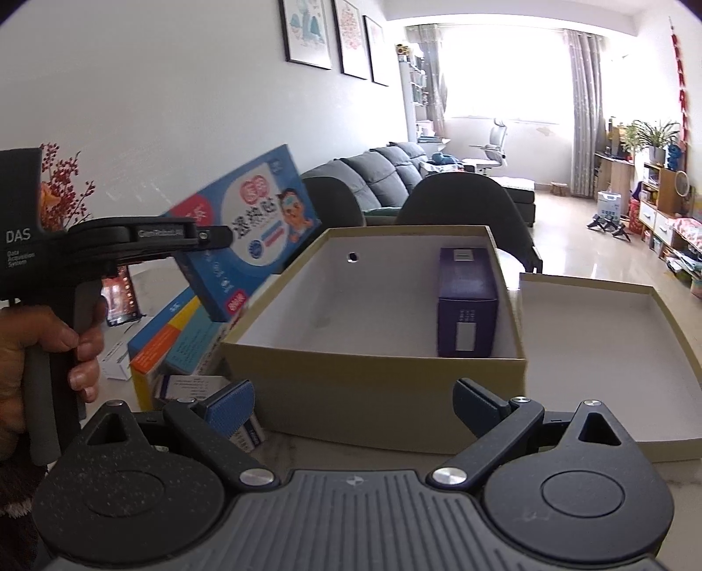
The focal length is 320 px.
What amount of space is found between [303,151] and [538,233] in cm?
219.7

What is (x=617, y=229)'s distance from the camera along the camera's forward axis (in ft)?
8.033

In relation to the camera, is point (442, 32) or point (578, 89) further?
point (442, 32)

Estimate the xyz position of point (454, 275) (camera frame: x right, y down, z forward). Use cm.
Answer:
(12.1, -3.6, 38.4)

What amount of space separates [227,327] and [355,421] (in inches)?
8.30

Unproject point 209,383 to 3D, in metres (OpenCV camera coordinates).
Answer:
(-0.149, 0.080, 0.307)

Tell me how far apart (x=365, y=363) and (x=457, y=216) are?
0.910 meters

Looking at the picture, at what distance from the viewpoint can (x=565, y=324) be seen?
0.382m

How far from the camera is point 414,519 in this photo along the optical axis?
4.6 centimetres

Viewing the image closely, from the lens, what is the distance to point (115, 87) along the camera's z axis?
0.596m

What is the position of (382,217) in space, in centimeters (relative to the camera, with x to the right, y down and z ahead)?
(11.2, -35.0, 128.1)

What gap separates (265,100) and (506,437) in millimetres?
1571

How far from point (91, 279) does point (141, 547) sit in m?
0.169

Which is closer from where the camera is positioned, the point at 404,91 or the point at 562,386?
the point at 562,386

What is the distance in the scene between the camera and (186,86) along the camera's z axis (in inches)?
32.90

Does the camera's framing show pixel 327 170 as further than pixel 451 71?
No

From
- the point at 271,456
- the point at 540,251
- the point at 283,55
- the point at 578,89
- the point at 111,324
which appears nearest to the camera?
the point at 271,456

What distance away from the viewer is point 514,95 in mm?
3357

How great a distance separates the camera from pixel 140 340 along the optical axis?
0.318 metres

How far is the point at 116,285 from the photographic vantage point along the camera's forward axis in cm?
46.6

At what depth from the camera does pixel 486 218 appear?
3.224 ft

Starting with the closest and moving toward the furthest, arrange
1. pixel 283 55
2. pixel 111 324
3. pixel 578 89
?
pixel 111 324
pixel 283 55
pixel 578 89

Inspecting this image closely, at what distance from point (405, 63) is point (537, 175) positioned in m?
2.297
